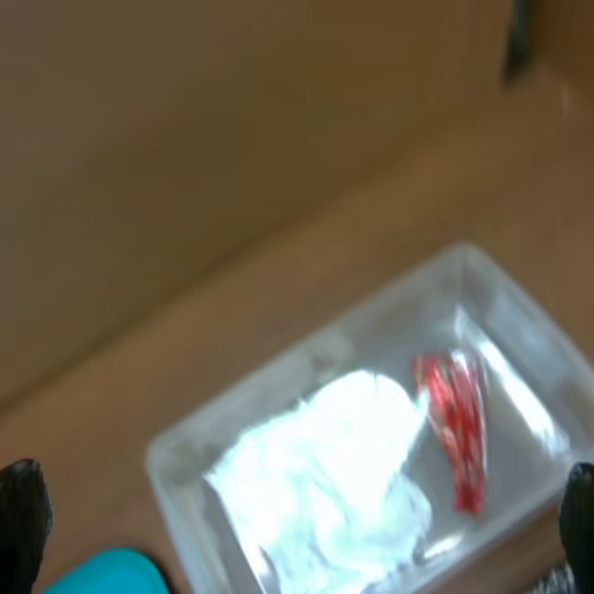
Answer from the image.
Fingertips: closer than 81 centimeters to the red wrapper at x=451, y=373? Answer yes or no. Yes.
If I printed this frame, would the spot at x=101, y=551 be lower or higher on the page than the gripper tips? Lower.
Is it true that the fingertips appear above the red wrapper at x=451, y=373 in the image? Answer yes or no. No.
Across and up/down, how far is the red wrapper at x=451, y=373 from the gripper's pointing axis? Right by 13.0 centimeters; down by 19.1 centimeters.
